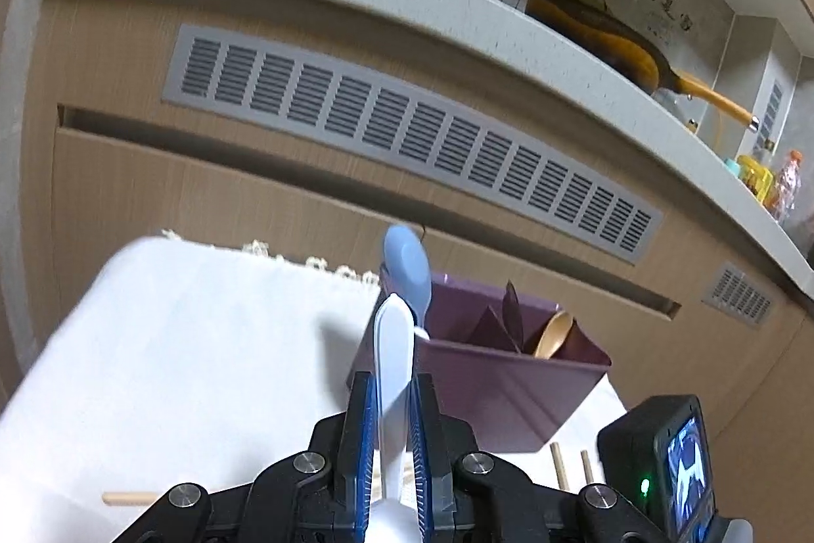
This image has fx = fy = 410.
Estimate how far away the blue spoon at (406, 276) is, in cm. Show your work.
Real size ~ 3.3 cm
Endpoints: (382, 276), (431, 276)
Size in the image = 431 - 382 = 49 px
Depth = focal length * real size / size in the image = 410 * 3.3 / 49 = 27.6 cm
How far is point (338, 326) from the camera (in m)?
0.371
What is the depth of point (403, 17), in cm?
28.9
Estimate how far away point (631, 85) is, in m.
0.326
